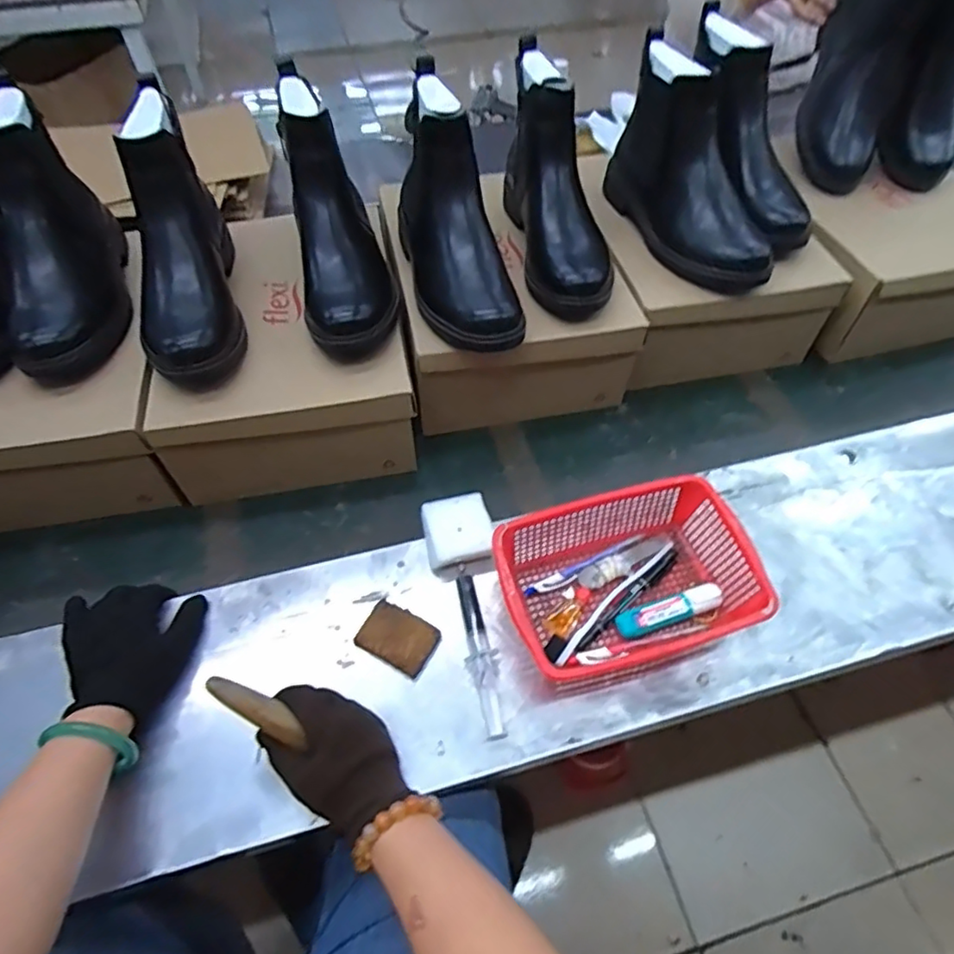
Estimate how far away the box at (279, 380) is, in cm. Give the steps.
Edges: (278, 217), (278, 493)
Real span ≈ 32.4 cm
Span in the image = 493 − 217 = 276 px
Focal length ≈ 610 px
Distance = focal length × real span ÷ span in the image = 610 × 32.4 ÷ 276 = 71.6 cm
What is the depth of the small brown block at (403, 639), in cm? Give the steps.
Edges: (366, 618), (431, 657)
Real span ≈ 6.9 cm
Span in the image = √((431 − 366)² + (657 − 618)²) = 76 px
Distance = focal length × real span ÷ span in the image = 610 × 6.9 ÷ 76 = 55.4 cm
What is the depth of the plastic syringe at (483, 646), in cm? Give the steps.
Edges: (469, 575), (494, 739)
Real span ≈ 15.0 cm
Span in the image = √((494 − 469)² + (739 − 575)²) = 166 px
Distance = focal length × real span ÷ span in the image = 610 × 15.0 ÷ 166 = 55.1 cm
